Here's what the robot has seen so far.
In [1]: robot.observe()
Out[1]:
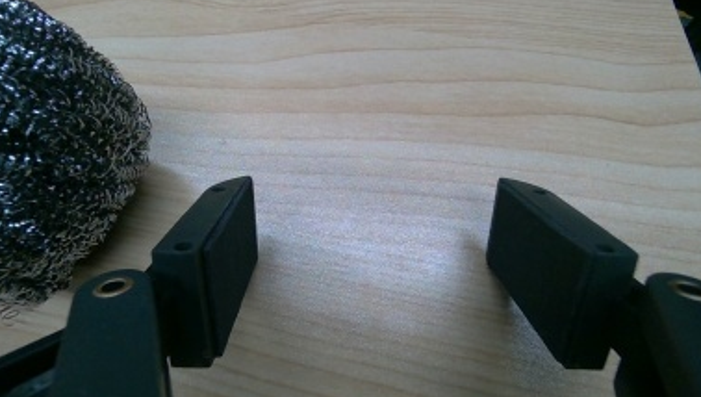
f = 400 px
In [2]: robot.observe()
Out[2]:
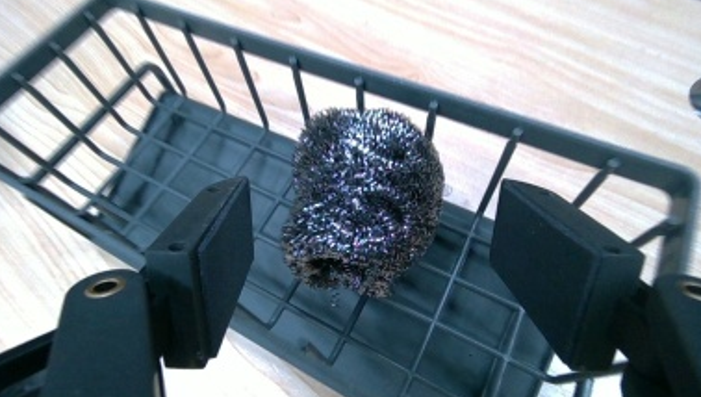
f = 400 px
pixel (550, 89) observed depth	25.9 cm
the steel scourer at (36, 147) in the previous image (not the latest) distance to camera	7.2 cm
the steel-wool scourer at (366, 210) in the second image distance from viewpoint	11.8 cm
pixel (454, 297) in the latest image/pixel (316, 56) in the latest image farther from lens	Pixel (454, 297) in the latest image
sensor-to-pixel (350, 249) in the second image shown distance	11.7 cm
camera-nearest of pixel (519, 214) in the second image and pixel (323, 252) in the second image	Pixel (519, 214) in the second image
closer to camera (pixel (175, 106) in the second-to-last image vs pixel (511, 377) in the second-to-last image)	Pixel (511, 377) in the second-to-last image
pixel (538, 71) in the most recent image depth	26.7 cm
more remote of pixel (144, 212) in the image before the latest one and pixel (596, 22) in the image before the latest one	Pixel (596, 22) in the image before the latest one
